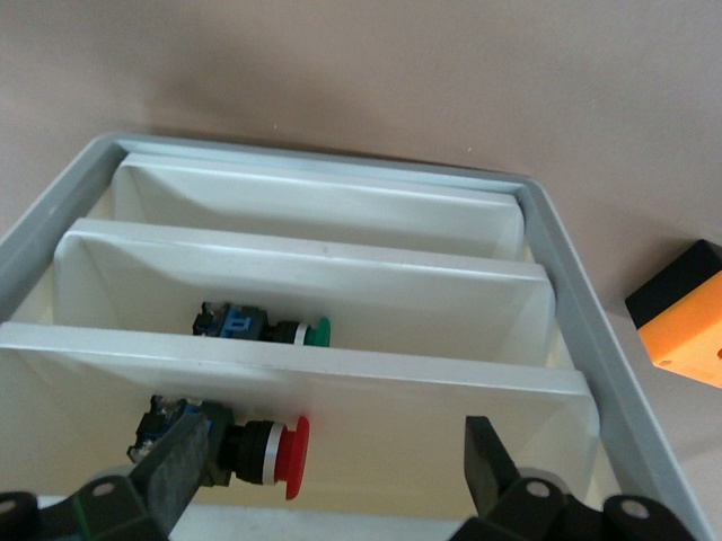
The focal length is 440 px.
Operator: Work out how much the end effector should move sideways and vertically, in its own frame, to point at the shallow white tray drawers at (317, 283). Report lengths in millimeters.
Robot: Left: 16 mm, up: 50 mm.
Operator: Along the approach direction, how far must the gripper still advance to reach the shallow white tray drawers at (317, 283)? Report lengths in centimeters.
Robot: About 8.6 cm.
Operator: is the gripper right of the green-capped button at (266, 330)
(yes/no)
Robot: Yes.
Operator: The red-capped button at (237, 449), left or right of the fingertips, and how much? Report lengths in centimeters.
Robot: Left: 4.9 cm.
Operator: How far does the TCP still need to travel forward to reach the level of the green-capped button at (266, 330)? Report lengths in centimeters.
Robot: About 9.7 cm.
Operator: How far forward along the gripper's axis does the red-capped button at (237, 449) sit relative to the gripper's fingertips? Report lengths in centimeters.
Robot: About 3.8 cm.
